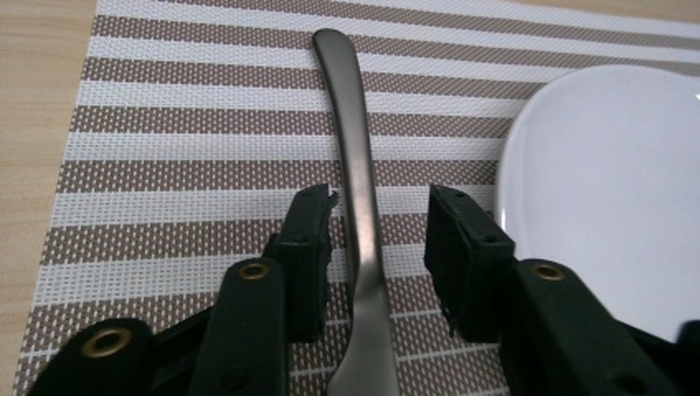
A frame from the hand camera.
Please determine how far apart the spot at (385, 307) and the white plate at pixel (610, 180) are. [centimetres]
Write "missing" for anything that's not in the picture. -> 11.3
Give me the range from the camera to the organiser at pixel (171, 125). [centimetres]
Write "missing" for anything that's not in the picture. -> missing
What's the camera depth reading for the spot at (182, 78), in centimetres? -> 13.8
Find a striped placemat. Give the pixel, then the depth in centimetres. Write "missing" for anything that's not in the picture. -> (165, 141), 12.5 centimeters
